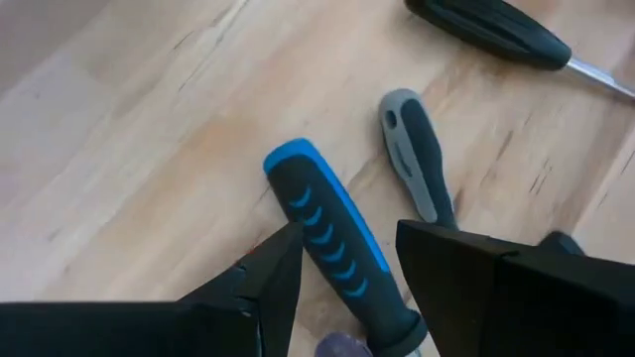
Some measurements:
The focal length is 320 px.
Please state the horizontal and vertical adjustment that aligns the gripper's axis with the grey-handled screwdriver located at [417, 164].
The move is 4.3 cm to the right and 0.4 cm up.
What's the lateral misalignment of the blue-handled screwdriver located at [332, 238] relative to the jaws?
Looks like 0.4 cm to the left.
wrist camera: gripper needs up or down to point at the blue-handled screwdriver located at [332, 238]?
The answer is down.
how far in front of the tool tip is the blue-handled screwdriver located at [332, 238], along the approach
About 3.8 cm.
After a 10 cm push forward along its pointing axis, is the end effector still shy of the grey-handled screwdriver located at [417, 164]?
no
